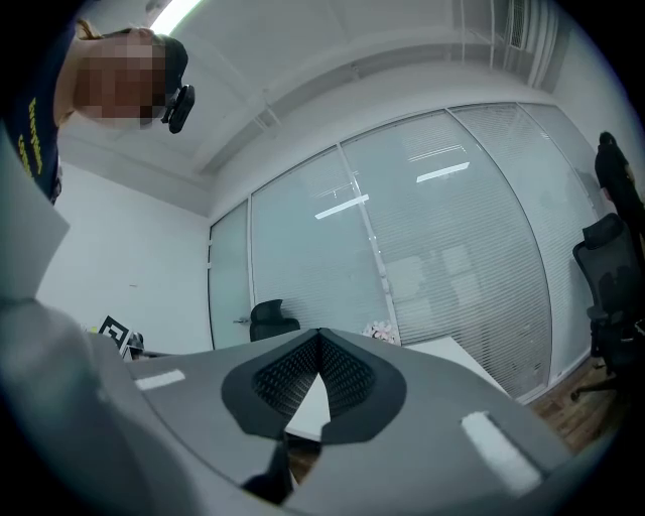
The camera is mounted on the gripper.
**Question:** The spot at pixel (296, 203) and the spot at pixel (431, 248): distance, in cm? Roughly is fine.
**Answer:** roughly 108 cm

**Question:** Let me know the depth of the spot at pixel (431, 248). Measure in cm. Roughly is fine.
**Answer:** The depth is 78 cm.

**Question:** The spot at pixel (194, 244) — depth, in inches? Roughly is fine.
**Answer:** The camera is 67 in from the spot at pixel (194, 244).

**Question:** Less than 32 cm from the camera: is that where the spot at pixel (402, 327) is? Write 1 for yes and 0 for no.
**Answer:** 0

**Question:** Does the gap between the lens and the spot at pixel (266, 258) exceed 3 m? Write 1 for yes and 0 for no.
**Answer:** 0

